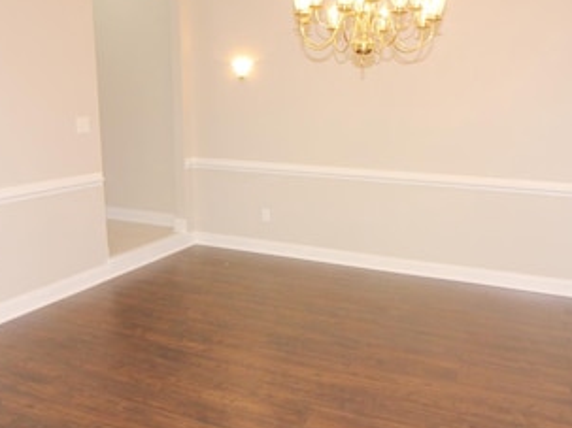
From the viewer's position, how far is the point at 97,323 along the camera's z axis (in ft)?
12.5

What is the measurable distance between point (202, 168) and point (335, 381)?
3195 millimetres

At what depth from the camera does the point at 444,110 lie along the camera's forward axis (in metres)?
4.51

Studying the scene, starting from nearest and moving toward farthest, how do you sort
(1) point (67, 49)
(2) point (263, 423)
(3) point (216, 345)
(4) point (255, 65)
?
(2) point (263, 423) < (3) point (216, 345) < (1) point (67, 49) < (4) point (255, 65)

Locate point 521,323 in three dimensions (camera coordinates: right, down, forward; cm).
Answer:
(168, 78, 380)

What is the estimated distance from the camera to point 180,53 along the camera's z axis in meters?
5.36

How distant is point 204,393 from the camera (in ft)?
9.57

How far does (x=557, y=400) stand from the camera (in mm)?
2839

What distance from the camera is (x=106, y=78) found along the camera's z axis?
6175mm

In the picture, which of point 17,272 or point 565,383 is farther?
point 17,272

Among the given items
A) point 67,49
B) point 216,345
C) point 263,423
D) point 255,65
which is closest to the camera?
point 263,423

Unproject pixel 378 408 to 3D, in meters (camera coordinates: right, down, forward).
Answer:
(0.48, 1.00, 2.77)

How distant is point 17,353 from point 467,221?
3480 mm

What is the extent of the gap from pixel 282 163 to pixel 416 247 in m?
1.50

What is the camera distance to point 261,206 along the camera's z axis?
545 cm

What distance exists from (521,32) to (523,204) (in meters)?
1.33

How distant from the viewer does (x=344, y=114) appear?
4.91 metres

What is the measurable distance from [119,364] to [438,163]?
2968 mm

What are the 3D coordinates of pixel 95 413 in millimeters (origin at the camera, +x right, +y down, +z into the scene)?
(-943, 998, 2723)

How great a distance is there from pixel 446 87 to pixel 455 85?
0.25ft

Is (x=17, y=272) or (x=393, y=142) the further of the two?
(x=393, y=142)

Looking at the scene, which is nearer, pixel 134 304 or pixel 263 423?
pixel 263 423

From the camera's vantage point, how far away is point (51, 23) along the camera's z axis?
399cm
